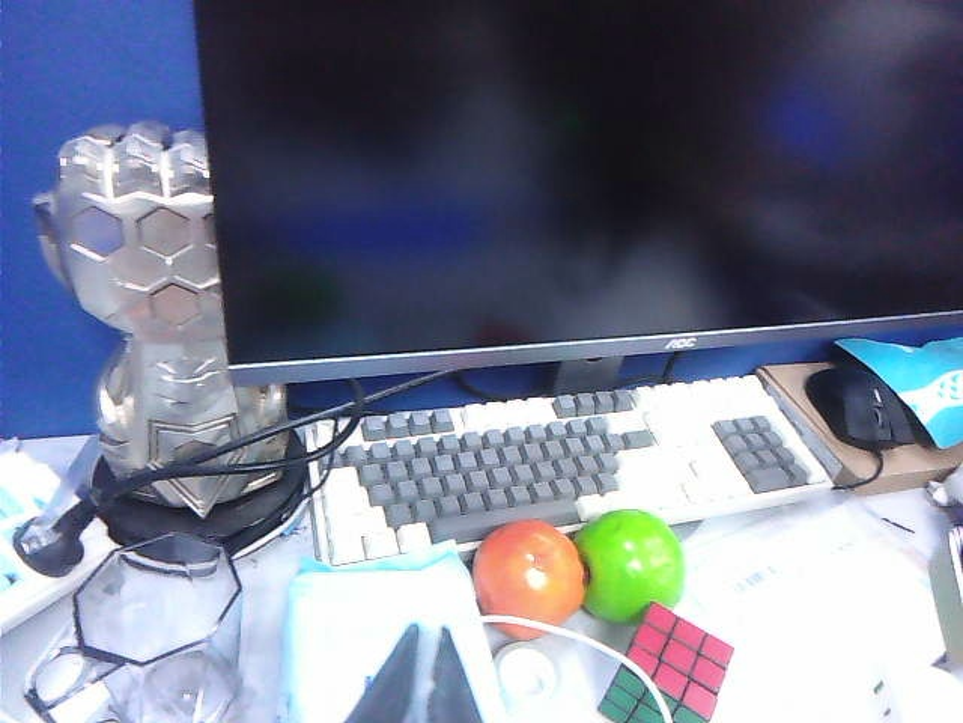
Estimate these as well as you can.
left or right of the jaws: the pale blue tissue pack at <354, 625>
Left.

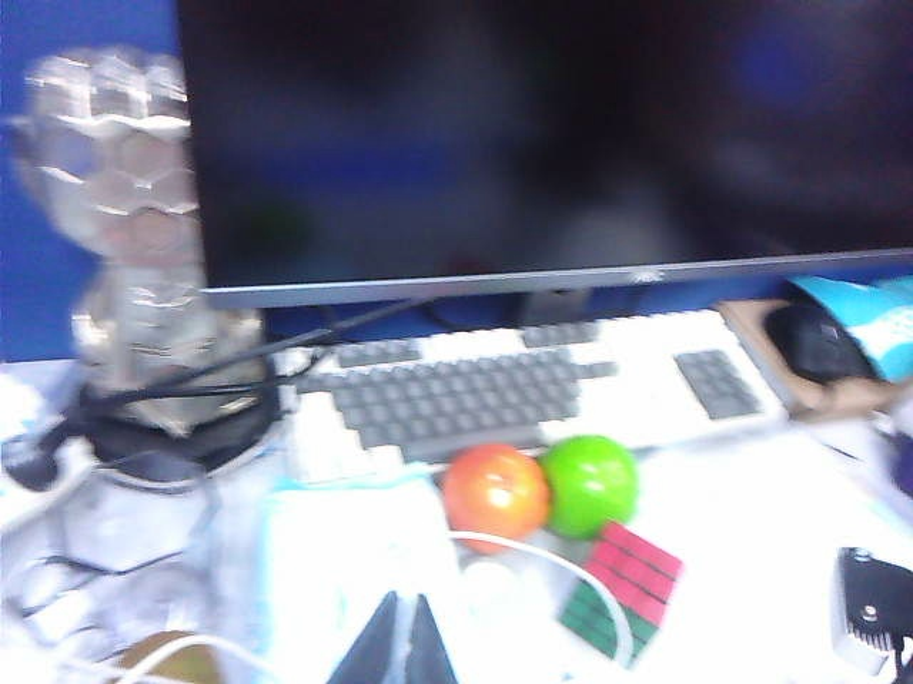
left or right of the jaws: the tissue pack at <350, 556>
Left.

